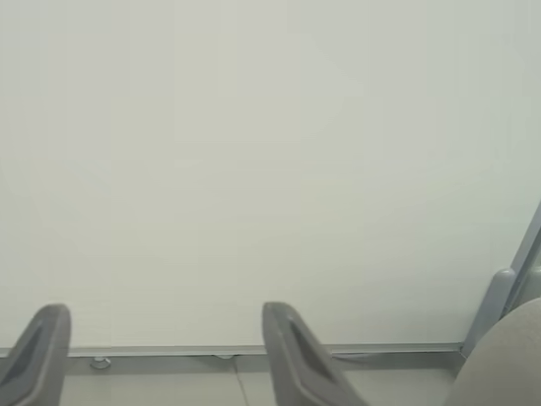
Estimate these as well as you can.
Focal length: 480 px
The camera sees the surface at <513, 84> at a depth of 80 centimetres.
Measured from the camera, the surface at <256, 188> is 74 centimetres away.
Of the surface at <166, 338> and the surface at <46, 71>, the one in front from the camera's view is the surface at <46, 71>.
